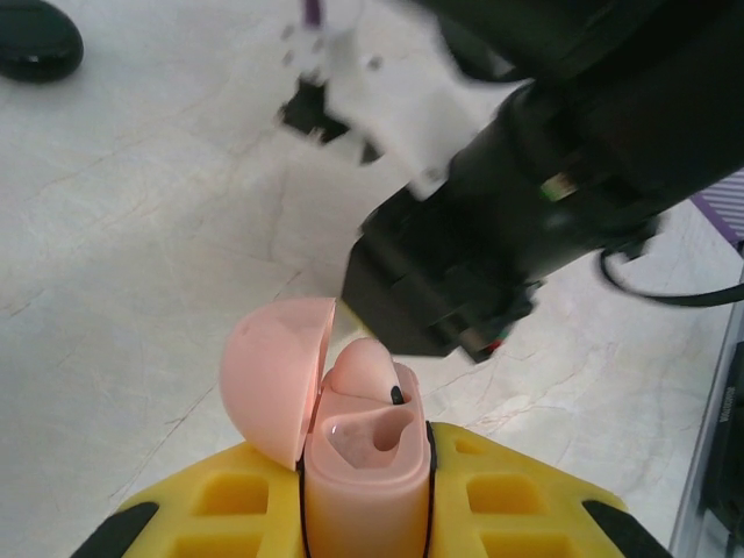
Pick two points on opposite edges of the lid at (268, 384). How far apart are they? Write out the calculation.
Real span ≈ 2.6 cm
Edges: (257, 448), (284, 301)
Span in the image = √((284 − 257)² + (448 − 301)²) = 149 px
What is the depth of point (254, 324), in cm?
7.6
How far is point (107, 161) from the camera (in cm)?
23.3
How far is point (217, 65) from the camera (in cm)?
29.4
